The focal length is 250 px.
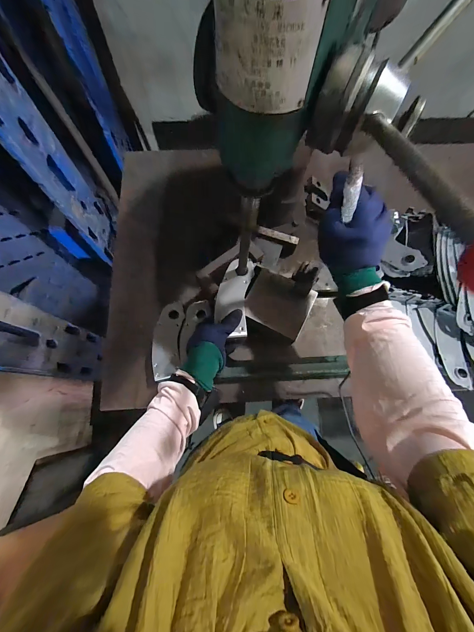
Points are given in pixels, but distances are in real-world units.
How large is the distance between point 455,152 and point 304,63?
103.3 cm

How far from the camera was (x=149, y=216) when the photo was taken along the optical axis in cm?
69.8

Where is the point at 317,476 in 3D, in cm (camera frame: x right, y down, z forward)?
(7.6, 15.2, 23.8)

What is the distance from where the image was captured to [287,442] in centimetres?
36.2

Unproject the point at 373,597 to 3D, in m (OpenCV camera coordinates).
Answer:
(0.086, 0.178, 0.160)

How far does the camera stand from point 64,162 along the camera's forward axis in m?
0.648

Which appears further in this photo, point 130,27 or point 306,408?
point 306,408

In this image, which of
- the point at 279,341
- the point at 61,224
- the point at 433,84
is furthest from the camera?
the point at 433,84

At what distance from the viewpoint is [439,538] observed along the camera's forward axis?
19.4 cm

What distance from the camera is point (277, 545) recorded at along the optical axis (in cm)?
18.3

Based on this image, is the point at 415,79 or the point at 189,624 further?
the point at 415,79

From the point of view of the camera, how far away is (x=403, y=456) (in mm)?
273

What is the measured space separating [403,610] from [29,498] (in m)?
1.618

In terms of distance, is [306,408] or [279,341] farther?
[306,408]

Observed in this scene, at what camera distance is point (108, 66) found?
0.934 meters

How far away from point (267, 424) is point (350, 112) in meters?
0.402

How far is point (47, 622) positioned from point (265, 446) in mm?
251

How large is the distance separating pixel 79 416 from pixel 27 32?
1.194 m

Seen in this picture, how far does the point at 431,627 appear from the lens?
14.7 cm

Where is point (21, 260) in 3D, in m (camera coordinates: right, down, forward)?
(-0.572, -0.147, 0.657)

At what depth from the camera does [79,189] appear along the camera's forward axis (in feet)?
2.326

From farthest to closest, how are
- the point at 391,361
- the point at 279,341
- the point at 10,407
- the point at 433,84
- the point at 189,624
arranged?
the point at 433,84 → the point at 10,407 → the point at 279,341 → the point at 391,361 → the point at 189,624

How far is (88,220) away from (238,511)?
2.838 feet
